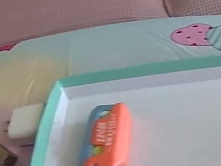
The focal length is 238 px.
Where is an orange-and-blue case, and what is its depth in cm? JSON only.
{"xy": [107, 147], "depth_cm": 19.0}
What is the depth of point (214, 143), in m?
0.20
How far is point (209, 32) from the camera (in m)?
0.31
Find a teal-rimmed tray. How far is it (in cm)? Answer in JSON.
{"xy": [48, 121], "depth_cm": 21.9}
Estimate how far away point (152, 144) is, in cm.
21.1
